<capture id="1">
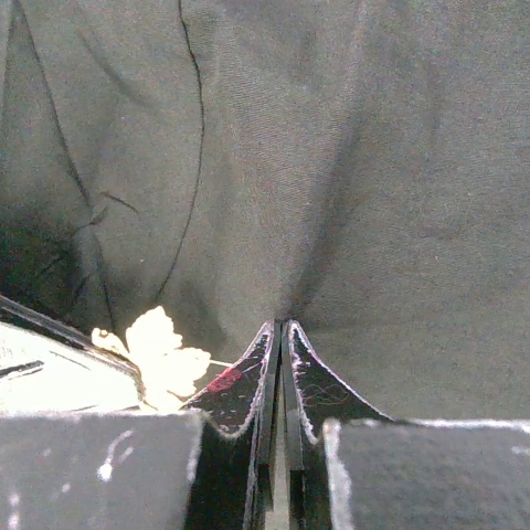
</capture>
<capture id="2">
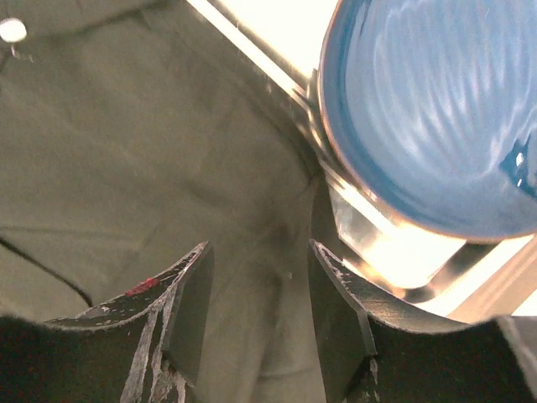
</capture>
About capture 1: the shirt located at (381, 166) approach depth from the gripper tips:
2 in
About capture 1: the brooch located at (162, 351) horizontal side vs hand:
left
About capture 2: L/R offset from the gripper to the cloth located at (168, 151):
2 in left
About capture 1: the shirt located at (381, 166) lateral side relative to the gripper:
right
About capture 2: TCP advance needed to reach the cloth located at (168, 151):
3 in
